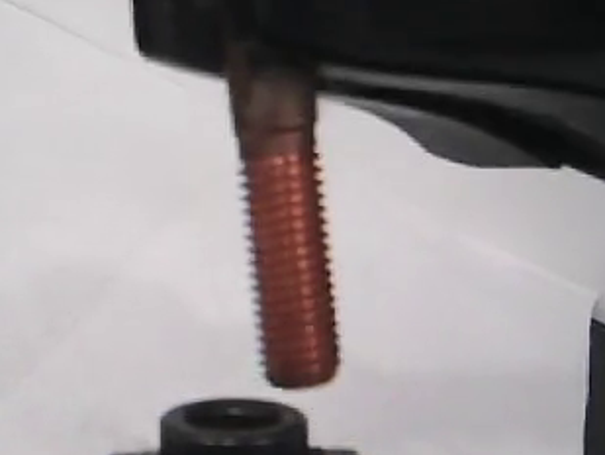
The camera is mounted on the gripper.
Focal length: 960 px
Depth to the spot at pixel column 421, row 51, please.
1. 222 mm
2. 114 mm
2
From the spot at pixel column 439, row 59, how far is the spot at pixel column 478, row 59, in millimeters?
4 mm
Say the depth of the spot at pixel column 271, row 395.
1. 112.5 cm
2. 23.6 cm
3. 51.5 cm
3
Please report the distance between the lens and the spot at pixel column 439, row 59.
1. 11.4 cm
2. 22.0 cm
1
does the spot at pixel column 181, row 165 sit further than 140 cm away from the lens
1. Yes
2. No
2
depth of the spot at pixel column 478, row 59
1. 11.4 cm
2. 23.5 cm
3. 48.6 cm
1
